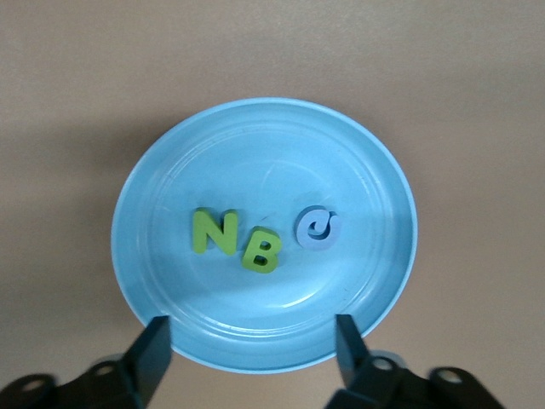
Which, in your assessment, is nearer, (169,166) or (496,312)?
(169,166)

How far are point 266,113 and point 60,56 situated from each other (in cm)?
12.2

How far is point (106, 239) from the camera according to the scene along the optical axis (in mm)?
226

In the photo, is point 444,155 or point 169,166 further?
point 444,155

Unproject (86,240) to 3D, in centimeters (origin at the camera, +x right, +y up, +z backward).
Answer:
(-12.9, -2.4, -22.5)

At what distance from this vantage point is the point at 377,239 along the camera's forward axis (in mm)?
234

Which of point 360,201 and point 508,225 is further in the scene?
point 508,225

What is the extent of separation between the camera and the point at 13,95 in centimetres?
19.1

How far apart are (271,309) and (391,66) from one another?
0.19m

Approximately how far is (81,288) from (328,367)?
0.21 meters

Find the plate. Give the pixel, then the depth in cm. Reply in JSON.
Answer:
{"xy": [255, 162], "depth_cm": 21.4}

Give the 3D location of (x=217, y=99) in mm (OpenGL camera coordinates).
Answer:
(-35, 66, -203)

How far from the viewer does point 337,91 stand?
0.21m

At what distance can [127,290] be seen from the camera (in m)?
0.21

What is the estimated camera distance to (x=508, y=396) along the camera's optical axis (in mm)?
315

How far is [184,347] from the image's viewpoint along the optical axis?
23.4 cm

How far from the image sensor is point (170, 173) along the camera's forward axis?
0.21 metres

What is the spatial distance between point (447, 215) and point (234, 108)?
0.569 ft
